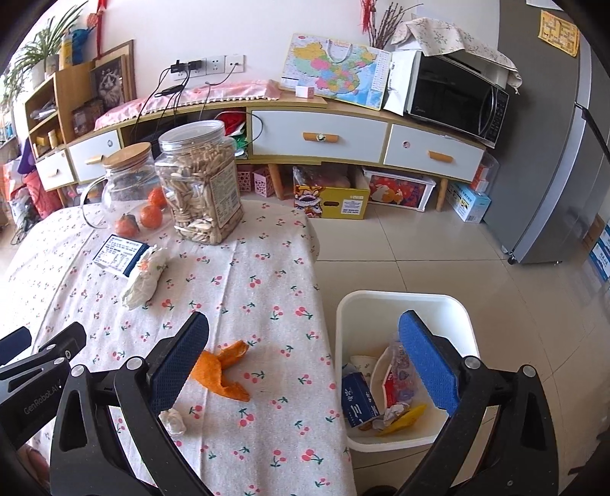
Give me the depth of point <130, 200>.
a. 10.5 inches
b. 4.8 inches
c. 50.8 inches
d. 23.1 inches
a.
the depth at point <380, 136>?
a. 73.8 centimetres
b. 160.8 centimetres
a.
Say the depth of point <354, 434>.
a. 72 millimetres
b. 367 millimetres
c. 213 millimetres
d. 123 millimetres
b.
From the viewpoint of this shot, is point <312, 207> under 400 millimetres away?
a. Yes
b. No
b.
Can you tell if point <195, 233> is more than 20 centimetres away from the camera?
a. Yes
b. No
a.
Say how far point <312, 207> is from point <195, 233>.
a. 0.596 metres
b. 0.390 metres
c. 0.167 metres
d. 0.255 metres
a.
